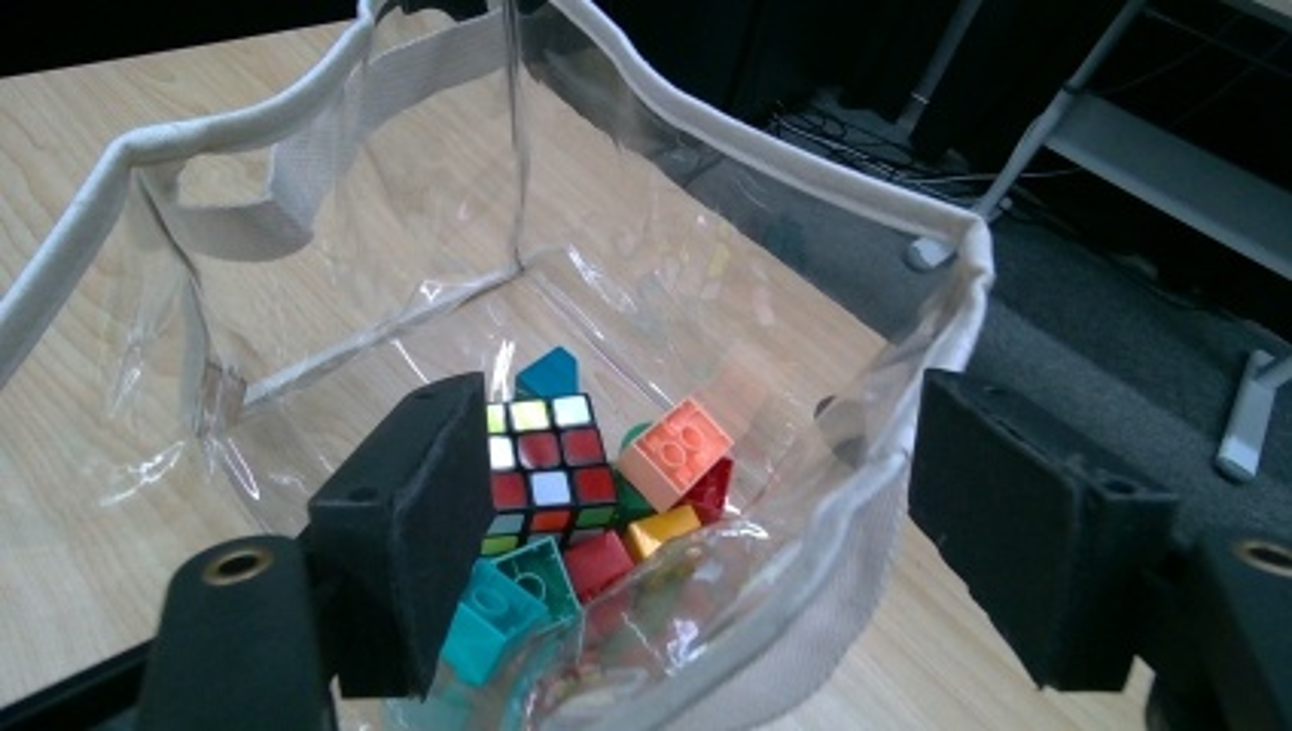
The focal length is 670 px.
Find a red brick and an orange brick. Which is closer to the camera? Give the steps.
Red brick: at (601, 561), depth: about 27.9 cm
Orange brick: at (693, 449), depth: about 30.8 cm
Depths: 27.9 < 30.8
Closer to the camera: red brick
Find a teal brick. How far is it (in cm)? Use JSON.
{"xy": [504, 598], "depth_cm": 24.1}
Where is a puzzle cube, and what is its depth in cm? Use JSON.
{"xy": [543, 464], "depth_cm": 27.3}
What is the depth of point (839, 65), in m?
1.988
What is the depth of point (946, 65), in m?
1.891
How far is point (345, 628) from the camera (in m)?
0.066
